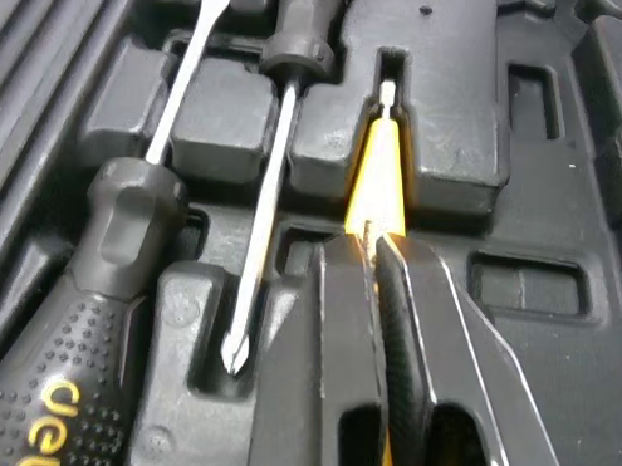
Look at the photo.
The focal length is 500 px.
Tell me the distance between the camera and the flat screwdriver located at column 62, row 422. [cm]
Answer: 7.9 cm
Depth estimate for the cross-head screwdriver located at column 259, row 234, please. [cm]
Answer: 10.9 cm
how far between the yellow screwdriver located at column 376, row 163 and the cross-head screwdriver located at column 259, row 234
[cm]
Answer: 3.1 cm
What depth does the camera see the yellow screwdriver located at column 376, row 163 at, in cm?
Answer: 11.4 cm
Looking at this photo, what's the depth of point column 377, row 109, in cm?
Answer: 12.3 cm
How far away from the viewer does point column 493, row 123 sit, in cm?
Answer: 11.7 cm
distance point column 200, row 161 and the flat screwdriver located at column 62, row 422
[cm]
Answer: 6.1 cm
